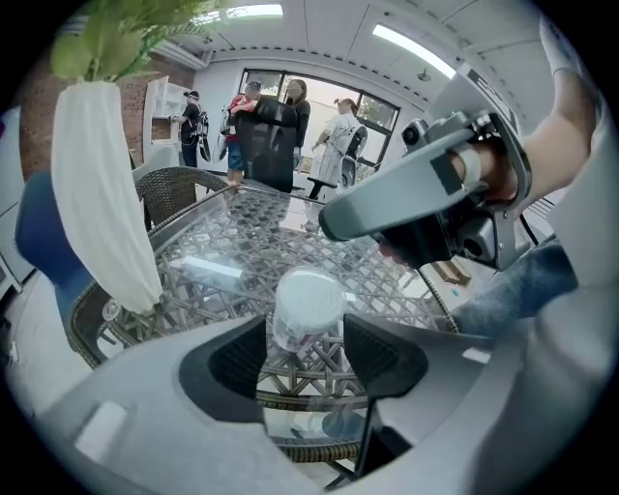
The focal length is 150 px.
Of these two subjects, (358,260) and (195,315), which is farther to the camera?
(358,260)

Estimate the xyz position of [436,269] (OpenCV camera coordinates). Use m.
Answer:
(1.899, 0.369, 1.716)

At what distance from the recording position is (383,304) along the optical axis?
23.8 cm

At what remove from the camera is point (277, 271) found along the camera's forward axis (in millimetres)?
243

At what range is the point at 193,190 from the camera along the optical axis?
642mm

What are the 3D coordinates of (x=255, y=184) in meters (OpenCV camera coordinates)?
(-0.250, -0.288, 0.639)

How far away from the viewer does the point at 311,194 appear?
115.6 centimetres

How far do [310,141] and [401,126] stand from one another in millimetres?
2130

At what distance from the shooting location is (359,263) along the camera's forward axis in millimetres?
320

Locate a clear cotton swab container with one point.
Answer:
[308, 312]

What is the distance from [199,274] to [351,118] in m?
2.07

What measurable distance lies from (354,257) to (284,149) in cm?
100.1

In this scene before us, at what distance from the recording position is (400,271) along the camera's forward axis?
13.15 inches

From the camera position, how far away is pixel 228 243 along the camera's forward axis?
0.26 meters

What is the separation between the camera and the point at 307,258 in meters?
0.29

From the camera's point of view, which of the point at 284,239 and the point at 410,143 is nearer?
the point at 410,143

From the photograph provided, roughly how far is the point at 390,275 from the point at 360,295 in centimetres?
12.1

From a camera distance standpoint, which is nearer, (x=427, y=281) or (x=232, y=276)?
(x=232, y=276)
